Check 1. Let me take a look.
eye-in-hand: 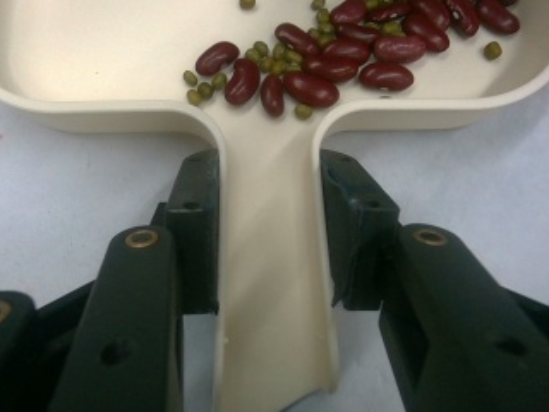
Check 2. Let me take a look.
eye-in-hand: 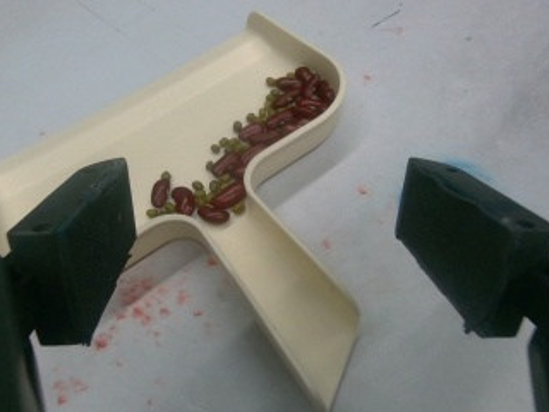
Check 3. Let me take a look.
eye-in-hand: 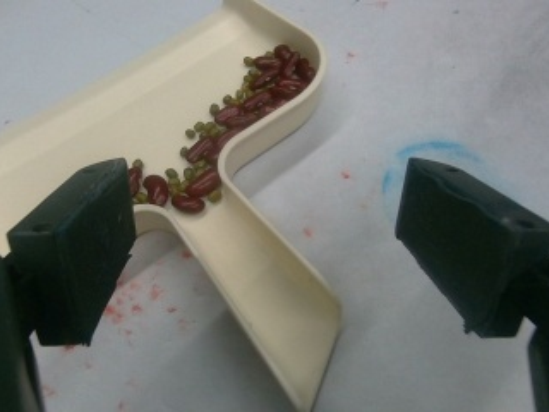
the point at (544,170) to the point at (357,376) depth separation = 1.2 inches
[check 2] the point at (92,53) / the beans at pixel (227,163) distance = 5.7 inches
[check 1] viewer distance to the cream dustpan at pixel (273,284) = 3.7 inches
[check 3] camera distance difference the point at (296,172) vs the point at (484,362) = 1.6 inches
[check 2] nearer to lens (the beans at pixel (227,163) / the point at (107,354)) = the point at (107,354)
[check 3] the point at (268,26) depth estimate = 7.5 inches
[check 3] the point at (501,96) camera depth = 6.5 inches
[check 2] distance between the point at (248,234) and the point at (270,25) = 5.0 inches
